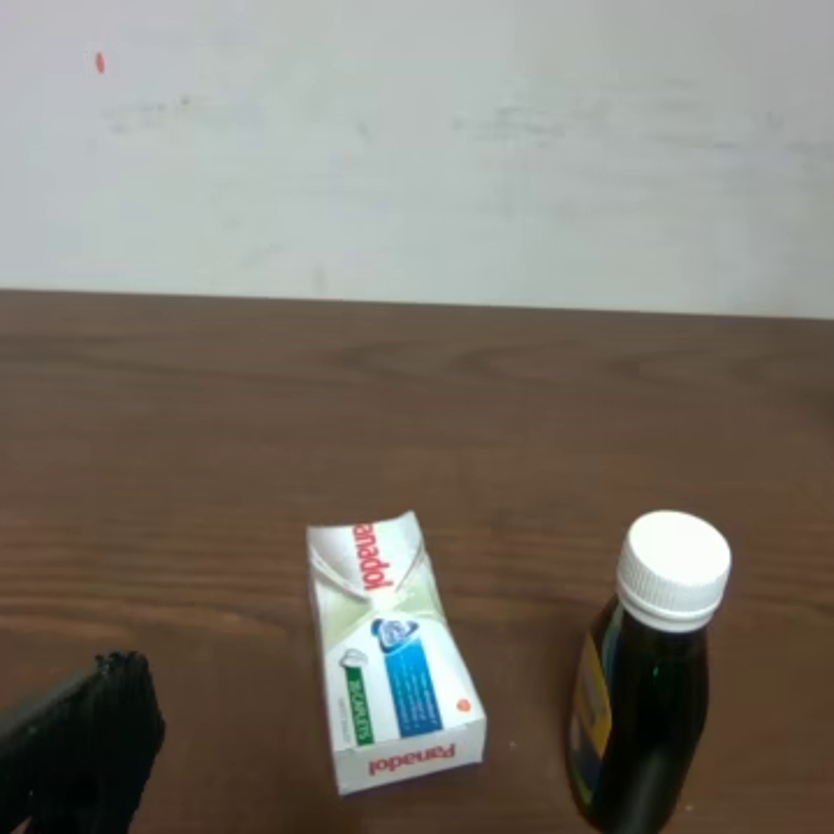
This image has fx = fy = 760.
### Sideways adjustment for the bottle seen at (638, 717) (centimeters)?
4 cm to the right

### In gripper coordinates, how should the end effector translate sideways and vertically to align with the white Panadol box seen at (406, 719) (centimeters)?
3 cm to the left, then 13 cm down

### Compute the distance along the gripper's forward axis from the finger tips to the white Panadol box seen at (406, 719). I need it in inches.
~4 in

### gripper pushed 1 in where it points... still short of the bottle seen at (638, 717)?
Yes

